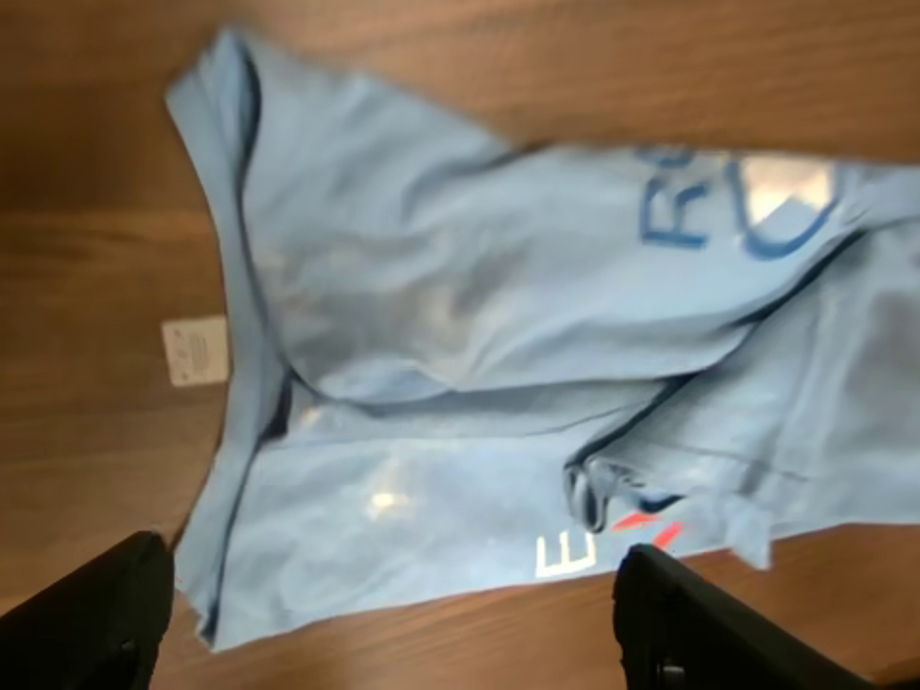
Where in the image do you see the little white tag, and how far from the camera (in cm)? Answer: (x=198, y=353), 24 cm
